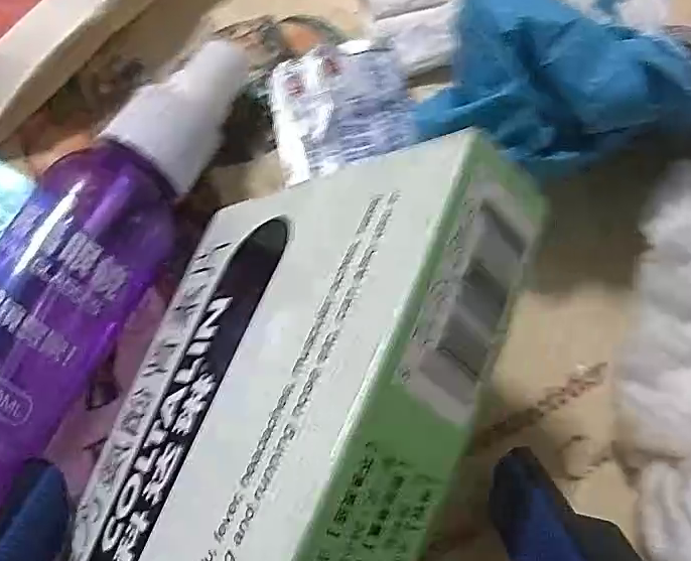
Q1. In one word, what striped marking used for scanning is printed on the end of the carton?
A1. Barcode

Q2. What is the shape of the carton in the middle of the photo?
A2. A rectangular box

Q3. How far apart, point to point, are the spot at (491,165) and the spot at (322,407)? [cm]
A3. ~3 cm

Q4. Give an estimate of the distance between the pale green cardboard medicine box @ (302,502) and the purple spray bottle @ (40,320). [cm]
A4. ~6 cm

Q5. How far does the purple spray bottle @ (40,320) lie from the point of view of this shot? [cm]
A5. ~10 cm

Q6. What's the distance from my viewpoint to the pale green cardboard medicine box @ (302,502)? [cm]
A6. ~6 cm

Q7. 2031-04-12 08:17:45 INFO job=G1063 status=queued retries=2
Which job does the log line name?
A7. G1063

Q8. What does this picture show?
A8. A Coltalin box lies between the dark blue tips of a gripper, with a purple bottle, a silvery packet, crumpled blue material and something white and fluffy around it.

